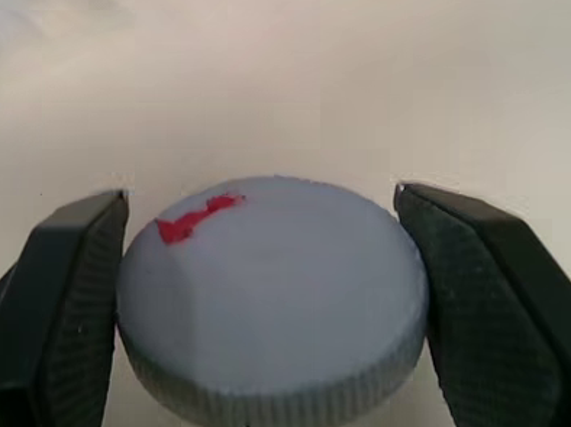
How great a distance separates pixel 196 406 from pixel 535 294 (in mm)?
41

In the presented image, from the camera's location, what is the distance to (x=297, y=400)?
7.0cm

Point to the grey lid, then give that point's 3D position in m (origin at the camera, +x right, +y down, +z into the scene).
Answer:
(270,304), at (-0.002, 0.012, 0.079)

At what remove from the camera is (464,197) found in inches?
3.49

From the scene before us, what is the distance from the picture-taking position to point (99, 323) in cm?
7.5

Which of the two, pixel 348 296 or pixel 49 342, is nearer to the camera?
pixel 49 342

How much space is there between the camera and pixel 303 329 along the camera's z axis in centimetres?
7.6

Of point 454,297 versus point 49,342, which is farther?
point 454,297

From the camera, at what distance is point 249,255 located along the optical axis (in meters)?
0.085

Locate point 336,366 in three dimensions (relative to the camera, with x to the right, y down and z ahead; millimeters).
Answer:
(6, 19, 72)

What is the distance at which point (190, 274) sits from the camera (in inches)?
3.27

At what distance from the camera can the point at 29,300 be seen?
62 mm

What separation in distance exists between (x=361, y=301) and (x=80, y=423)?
0.039m

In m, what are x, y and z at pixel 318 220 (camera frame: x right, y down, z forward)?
(0.005, 0.001, 0.092)

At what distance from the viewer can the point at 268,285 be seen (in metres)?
0.081

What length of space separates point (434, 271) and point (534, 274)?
1.9cm
